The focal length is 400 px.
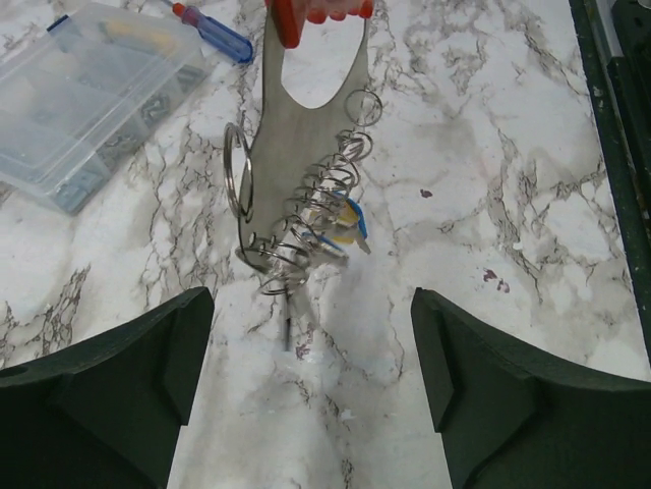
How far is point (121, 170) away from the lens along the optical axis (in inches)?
13.21

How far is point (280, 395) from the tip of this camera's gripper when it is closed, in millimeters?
114

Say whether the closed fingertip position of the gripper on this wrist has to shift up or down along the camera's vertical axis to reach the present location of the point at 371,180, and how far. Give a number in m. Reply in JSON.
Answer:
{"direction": "up", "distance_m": 0.073}

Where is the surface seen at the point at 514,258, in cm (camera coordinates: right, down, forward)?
(13.0, 0.6, 27.8)

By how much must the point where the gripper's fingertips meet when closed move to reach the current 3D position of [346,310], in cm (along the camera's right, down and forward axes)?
(1.8, 2.1, 11.5)

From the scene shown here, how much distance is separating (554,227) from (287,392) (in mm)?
221

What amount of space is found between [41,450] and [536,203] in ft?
1.051

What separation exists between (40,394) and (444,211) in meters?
0.278

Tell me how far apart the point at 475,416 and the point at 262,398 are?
6.88 inches

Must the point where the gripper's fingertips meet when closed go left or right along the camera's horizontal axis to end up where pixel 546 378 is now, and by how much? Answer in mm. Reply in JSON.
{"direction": "right", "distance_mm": 44}

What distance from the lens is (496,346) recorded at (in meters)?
0.089

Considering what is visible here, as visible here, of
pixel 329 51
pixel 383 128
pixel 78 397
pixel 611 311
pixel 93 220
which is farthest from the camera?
pixel 329 51

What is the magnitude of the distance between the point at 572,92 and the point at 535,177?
0.380 ft

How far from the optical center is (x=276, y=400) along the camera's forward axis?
0.236 meters

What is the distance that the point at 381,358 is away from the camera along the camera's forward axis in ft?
0.809

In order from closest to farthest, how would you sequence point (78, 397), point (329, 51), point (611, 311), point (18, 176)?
point (78, 397)
point (611, 311)
point (18, 176)
point (329, 51)

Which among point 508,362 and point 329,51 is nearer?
point 508,362

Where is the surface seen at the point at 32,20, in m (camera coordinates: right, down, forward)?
(-0.348, -0.267, 0.463)

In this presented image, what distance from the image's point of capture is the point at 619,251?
0.277 meters

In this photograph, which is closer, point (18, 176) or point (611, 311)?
point (611, 311)

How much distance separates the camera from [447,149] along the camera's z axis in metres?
0.332

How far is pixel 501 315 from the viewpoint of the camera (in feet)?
0.844

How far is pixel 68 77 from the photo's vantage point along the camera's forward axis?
1.125 ft

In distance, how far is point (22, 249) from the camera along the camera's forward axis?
0.299m

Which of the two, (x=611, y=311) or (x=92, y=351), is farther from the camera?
(x=611, y=311)

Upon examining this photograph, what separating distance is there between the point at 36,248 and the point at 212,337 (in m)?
0.163

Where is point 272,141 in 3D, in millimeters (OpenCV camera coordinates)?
(-15, -29, 105)
